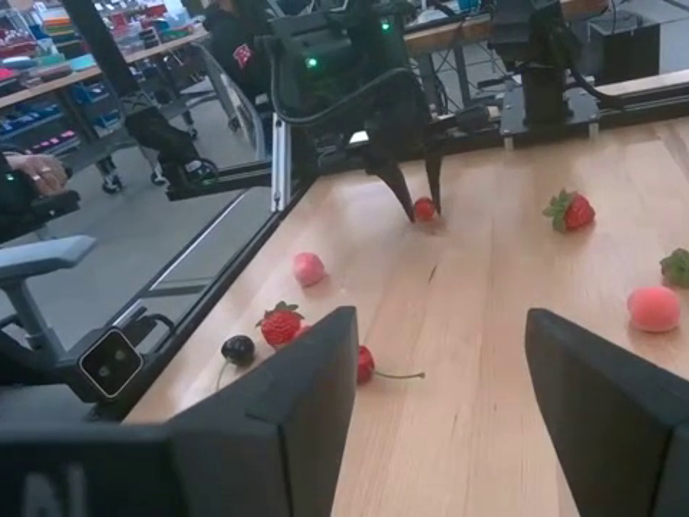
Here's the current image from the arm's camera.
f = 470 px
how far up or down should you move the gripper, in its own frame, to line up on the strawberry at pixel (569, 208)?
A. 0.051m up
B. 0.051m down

B.

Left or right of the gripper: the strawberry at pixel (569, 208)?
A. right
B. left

A.

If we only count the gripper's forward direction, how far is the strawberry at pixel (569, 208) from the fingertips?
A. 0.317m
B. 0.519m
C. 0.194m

A.

